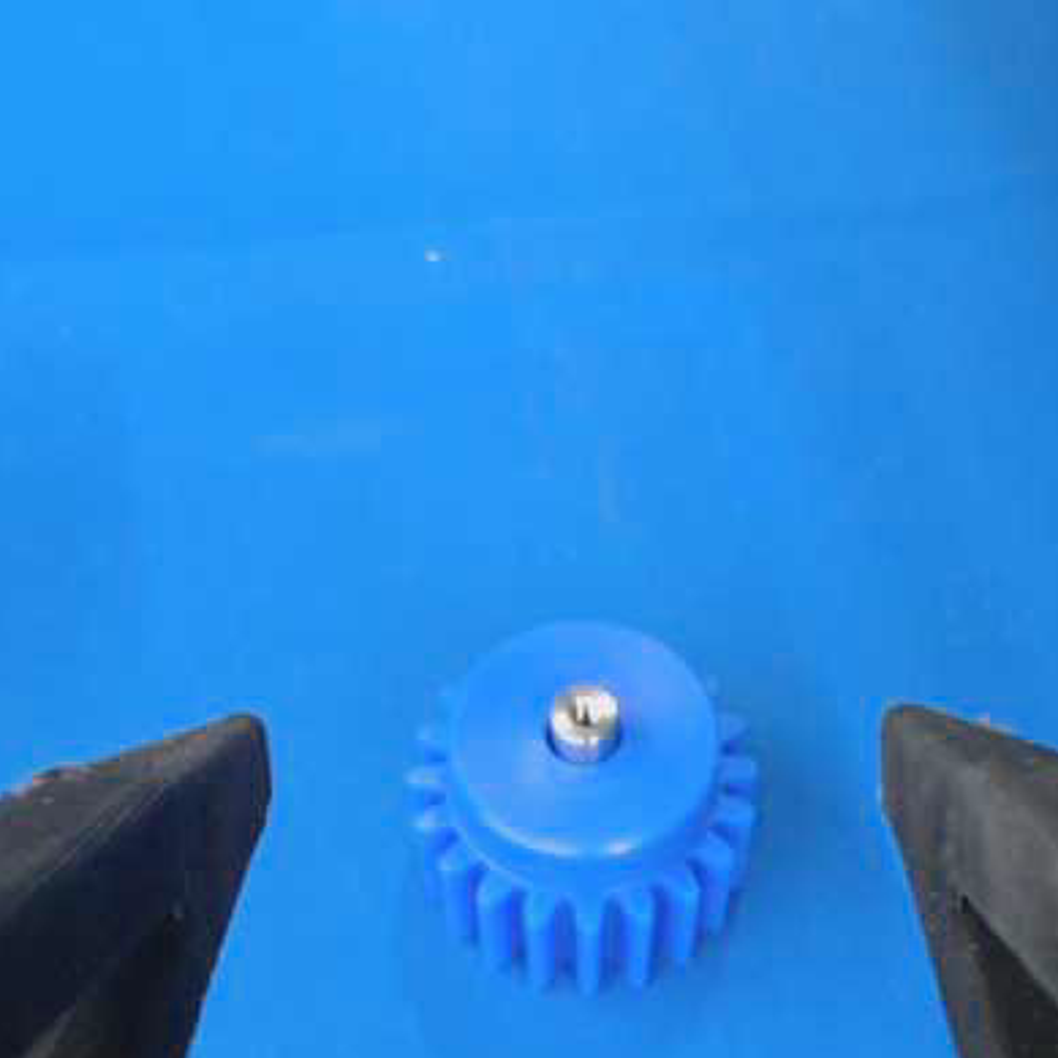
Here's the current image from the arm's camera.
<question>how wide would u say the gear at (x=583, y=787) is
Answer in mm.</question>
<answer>65</answer>
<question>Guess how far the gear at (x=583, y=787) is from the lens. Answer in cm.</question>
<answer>30.6</answer>
